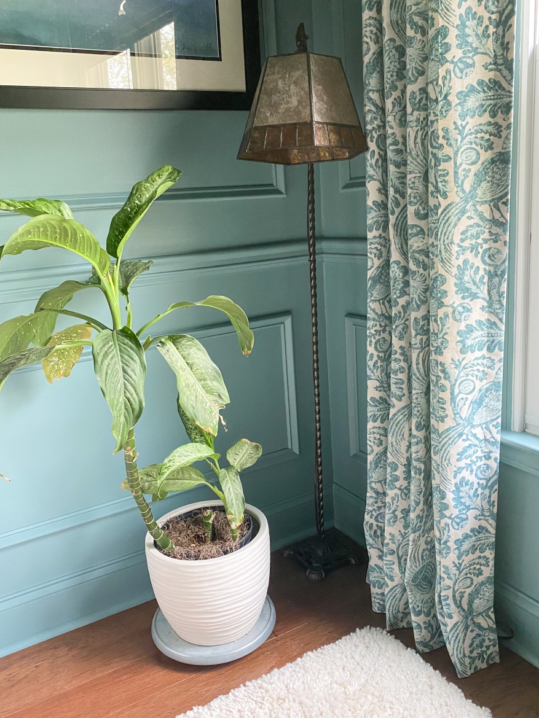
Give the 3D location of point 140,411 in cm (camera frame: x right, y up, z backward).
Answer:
(-25, -10, -123)

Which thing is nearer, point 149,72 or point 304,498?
point 149,72

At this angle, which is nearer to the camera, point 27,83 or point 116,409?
point 116,409

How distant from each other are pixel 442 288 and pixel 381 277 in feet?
0.80

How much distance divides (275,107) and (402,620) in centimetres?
138

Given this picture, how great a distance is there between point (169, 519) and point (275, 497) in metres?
0.49

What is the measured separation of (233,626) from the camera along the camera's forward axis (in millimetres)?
1631

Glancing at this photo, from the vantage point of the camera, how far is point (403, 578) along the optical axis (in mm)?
1659

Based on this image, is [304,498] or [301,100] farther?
[304,498]

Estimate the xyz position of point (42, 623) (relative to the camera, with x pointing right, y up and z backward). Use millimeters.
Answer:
(-651, -758, -1801)

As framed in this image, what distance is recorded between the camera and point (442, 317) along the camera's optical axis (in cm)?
138

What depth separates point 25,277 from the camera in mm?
1608

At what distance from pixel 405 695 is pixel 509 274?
3.35 ft

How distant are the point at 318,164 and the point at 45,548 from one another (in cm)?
143

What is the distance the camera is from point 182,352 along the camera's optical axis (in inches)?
55.7

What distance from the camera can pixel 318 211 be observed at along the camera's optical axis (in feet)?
6.74

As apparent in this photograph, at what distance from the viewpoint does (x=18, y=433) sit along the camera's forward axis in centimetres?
167

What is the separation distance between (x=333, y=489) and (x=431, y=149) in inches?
51.1

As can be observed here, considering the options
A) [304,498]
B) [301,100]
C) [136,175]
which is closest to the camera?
[301,100]

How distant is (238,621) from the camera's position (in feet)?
5.35

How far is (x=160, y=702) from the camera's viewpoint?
5.08 ft

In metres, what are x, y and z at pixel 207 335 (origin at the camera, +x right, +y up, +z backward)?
(-0.19, 0.07, -1.90)

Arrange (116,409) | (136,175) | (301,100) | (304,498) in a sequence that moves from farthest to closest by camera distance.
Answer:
(304,498)
(136,175)
(301,100)
(116,409)
